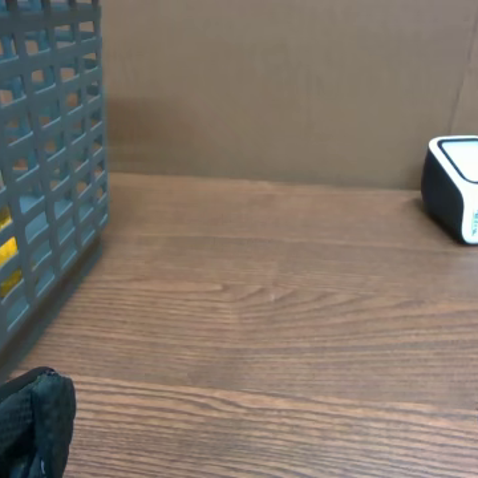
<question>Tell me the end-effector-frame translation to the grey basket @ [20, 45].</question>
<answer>left by 5.8 in, up by 2.5 in, forward by 7.9 in</answer>
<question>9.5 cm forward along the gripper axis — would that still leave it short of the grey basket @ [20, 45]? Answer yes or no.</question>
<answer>yes</answer>
